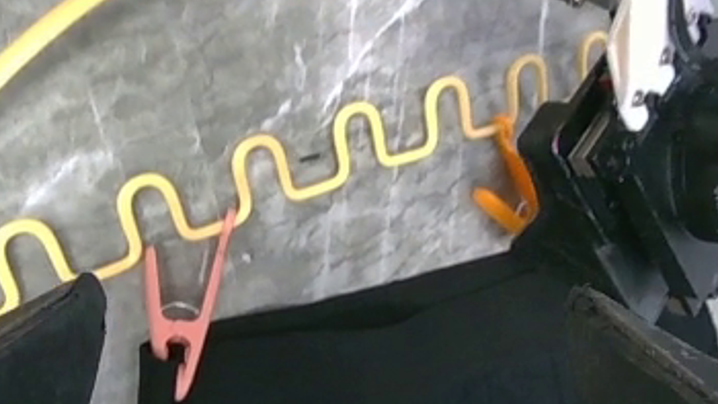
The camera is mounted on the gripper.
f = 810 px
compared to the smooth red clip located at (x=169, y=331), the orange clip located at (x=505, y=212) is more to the right in this shot.
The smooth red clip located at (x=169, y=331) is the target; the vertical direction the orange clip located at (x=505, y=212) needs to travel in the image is down.
